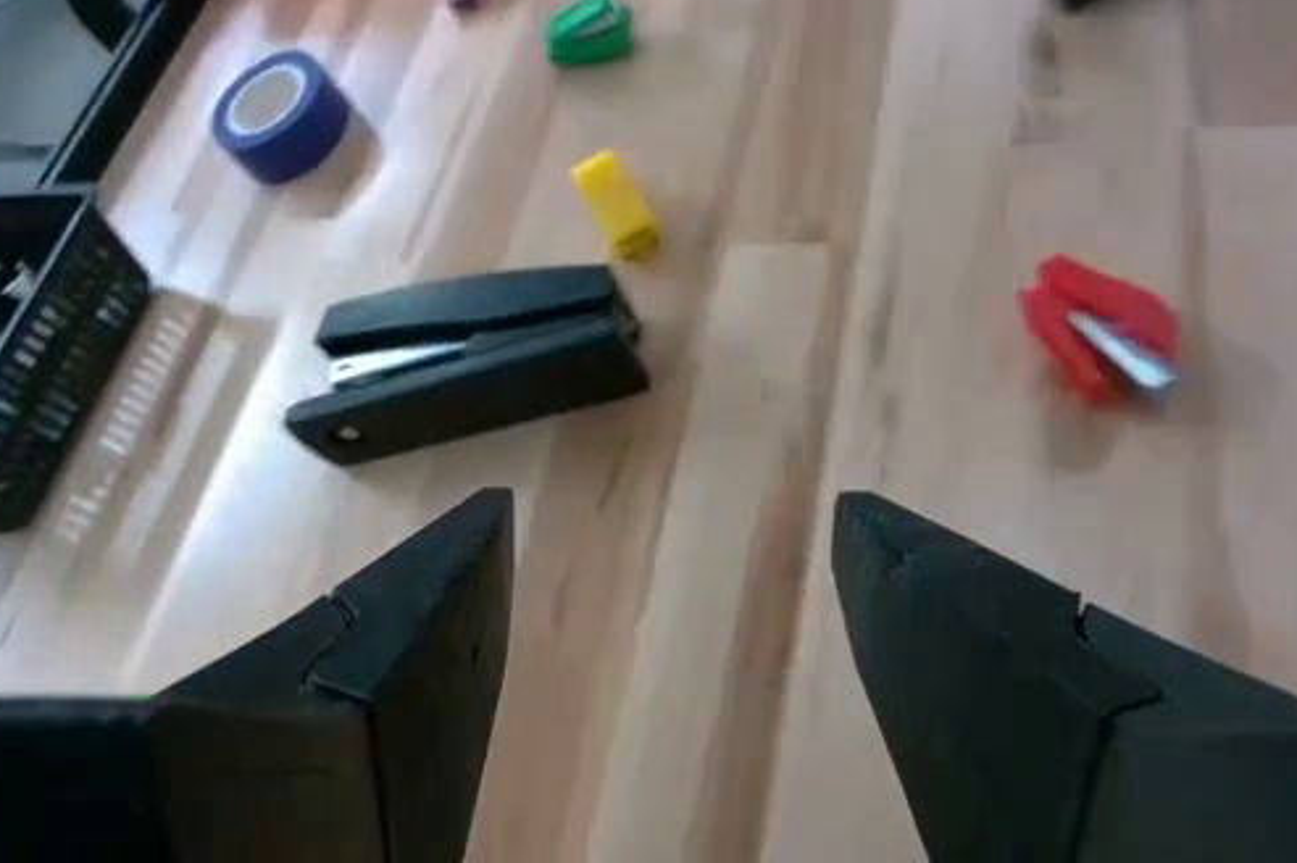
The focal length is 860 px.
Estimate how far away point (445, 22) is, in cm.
42.2
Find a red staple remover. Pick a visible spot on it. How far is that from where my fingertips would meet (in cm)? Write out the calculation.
Where the fingertips would meet: pixel (676, 546), depth ≈ 11.0 cm
Red staple remover: pixel (1101, 332), depth ≈ 22.5 cm
Ahead = object depth - fingertip depth = 22.5 - 11.0 = 11.5 cm
Right of the fingertips ≈ 12.4 cm
Down from the fingertips ≈ -3.6 cm
Straight-line distance = sqrt(ahead^2 + right^2 + down^2) = sqrt(11.5^2 + 12.4^2 + (-3.6)^2) = 17.3 cm
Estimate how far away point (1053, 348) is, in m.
0.23
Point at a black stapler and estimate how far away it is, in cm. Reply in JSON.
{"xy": [466, 367], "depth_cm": 27.0}
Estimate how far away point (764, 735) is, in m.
0.22
